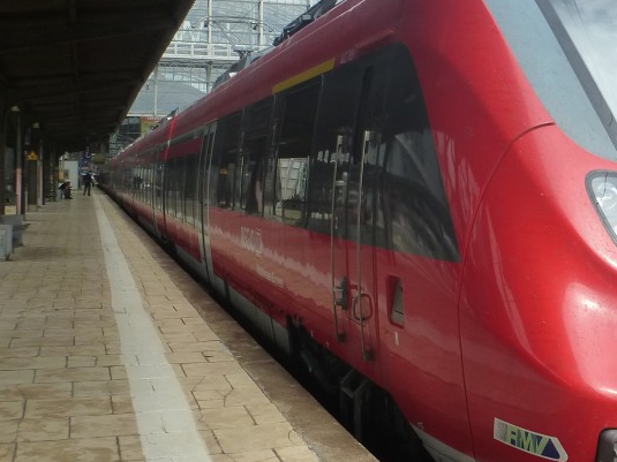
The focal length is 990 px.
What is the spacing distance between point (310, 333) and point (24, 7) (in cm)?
920

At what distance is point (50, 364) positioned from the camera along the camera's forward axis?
824 centimetres

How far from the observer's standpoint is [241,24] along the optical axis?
199 ft

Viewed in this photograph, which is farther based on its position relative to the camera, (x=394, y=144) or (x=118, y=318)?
(x=118, y=318)

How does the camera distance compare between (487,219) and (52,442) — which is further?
(52,442)

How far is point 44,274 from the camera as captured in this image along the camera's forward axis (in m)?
16.0

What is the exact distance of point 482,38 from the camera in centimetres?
421

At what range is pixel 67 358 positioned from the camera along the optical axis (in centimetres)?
849

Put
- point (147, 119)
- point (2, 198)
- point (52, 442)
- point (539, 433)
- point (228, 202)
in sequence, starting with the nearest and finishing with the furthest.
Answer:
point (539, 433), point (52, 442), point (228, 202), point (2, 198), point (147, 119)

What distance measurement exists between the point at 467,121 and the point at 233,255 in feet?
20.0

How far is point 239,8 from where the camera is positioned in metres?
62.1

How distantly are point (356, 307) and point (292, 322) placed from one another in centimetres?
205

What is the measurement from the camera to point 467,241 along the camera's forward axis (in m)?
4.01

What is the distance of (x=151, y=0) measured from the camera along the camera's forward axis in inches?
555

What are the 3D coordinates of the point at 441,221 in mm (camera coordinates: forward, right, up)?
(4253, 570, 39)

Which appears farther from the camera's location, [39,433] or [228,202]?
[228,202]

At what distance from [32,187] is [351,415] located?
43.7 m

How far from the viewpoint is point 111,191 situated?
215 feet

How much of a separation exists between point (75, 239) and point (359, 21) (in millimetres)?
19849

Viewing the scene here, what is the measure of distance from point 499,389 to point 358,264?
167cm

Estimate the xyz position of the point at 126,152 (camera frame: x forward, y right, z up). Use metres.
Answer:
(34.63, -6.07, 2.69)

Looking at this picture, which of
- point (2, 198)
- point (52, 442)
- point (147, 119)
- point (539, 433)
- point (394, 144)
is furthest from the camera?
point (147, 119)

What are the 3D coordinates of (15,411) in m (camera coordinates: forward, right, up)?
(6.57, -1.78, -1.10)
